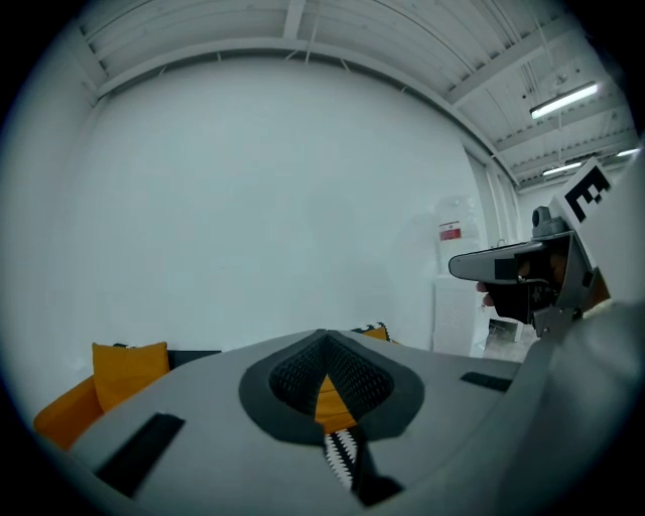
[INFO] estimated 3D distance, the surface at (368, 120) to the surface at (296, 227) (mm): 906
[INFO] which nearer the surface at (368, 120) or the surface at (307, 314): surface at (307, 314)
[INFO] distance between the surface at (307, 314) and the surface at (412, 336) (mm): 699
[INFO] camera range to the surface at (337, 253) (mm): 696
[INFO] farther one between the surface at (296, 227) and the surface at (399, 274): surface at (399, 274)
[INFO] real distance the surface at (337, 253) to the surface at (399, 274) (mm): 393
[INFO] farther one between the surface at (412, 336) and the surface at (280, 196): surface at (412, 336)
